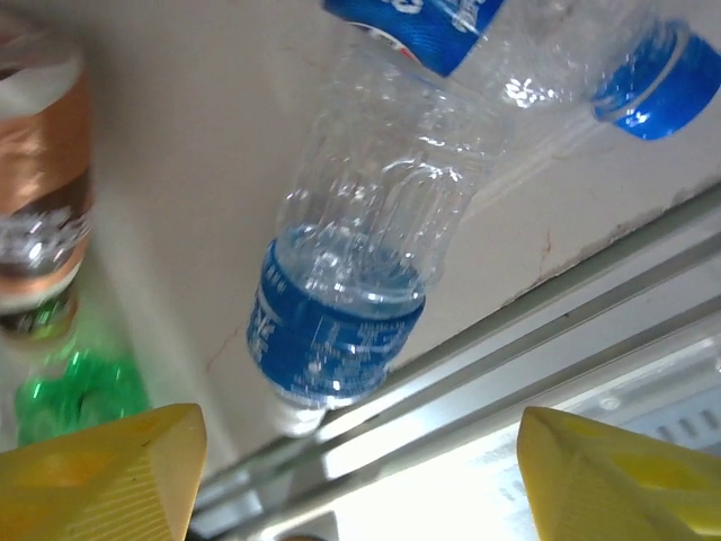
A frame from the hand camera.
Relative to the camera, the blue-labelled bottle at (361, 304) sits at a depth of 14.9 cm.
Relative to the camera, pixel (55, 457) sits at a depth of 7.0 cm.
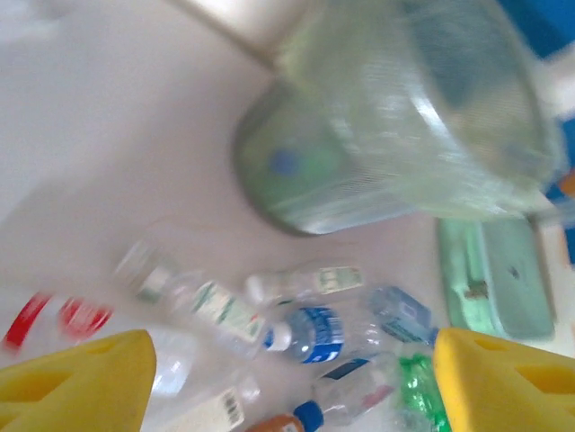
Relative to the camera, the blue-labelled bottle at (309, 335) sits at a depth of 40.2 cm.
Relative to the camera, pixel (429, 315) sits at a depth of 53.6 cm.
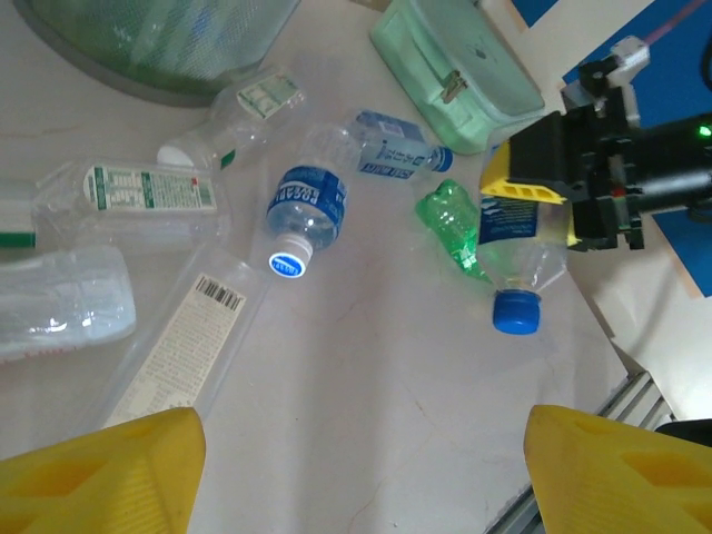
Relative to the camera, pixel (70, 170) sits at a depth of 25.6 cm.
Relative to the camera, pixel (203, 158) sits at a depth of 33.0 cm.
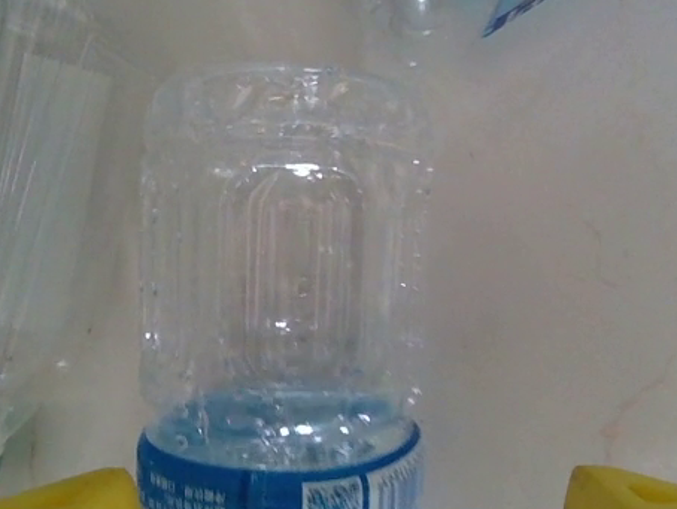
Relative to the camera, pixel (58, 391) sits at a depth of 17.1 cm.
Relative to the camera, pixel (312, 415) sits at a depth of 11.3 cm.
